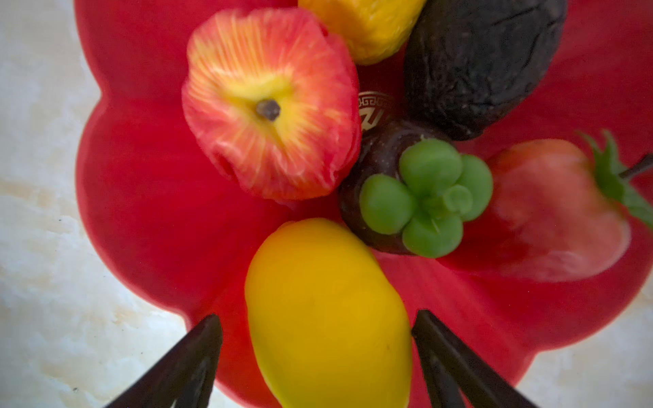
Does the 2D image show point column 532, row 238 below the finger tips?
No
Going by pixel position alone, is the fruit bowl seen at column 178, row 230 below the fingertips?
No
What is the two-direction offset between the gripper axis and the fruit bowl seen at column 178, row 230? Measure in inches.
Left 2.5 inches, up 1.1 inches
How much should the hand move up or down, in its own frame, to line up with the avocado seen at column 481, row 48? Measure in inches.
Up 3.8 inches
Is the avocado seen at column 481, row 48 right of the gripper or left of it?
Right
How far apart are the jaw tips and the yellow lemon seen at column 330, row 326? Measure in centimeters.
2.1 centimeters
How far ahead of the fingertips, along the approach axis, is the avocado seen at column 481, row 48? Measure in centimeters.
3.4 centimeters
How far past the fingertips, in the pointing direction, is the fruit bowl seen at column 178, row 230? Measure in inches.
0.9 inches
